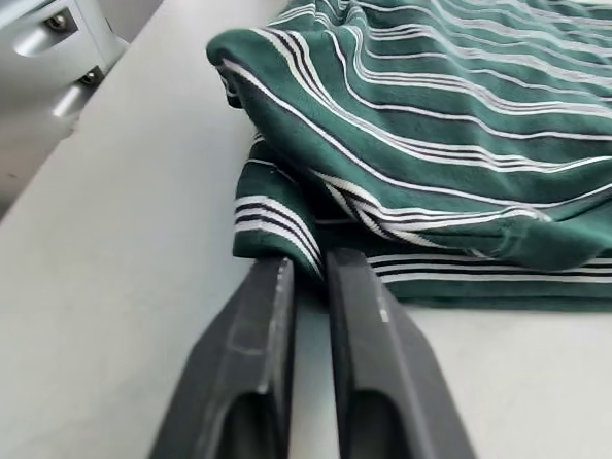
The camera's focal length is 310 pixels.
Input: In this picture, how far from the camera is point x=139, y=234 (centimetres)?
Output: approximately 11.5 centimetres
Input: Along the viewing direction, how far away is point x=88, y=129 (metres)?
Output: approximately 0.154 metres
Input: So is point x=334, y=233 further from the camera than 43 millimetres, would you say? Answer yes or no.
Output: yes
